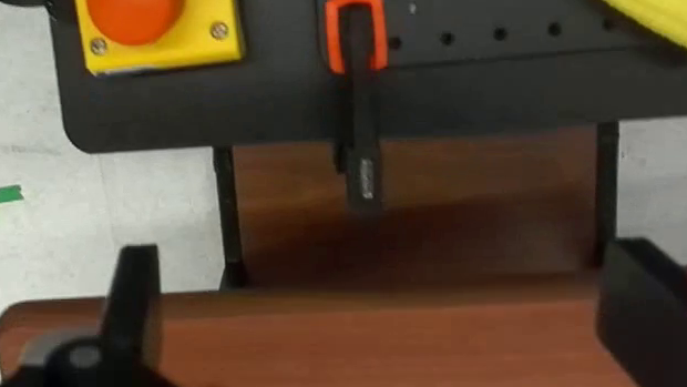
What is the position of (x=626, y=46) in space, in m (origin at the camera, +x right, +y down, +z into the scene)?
(0.132, -0.070, 0.404)

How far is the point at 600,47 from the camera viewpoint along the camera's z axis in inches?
15.81

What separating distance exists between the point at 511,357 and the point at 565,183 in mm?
598

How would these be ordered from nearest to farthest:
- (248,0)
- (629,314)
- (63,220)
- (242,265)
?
(629,314) → (248,0) → (242,265) → (63,220)

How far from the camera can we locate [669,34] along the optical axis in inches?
15.21

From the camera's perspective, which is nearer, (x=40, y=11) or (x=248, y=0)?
(x=248, y=0)

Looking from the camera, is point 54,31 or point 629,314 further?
point 54,31

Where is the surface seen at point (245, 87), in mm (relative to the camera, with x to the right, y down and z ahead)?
(-52, -56, 421)

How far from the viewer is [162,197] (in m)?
1.169

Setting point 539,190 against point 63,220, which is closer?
point 539,190

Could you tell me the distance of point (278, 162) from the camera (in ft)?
3.291

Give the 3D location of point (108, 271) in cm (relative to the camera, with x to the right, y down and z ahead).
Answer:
(-35.6, 11.8, 119.5)

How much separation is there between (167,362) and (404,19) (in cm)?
21.2

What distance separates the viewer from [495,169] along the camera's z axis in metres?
0.981

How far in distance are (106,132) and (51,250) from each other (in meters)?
0.826

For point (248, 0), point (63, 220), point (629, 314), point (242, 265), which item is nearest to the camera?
point (629, 314)

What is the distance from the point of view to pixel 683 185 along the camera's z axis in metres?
1.170

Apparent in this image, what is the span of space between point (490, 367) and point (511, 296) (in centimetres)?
3.9

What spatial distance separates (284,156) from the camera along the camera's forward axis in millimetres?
1001

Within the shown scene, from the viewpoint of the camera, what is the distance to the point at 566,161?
3.213 feet

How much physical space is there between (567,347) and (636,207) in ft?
2.658

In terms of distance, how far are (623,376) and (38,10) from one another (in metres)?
0.950

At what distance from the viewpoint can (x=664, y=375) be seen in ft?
0.486
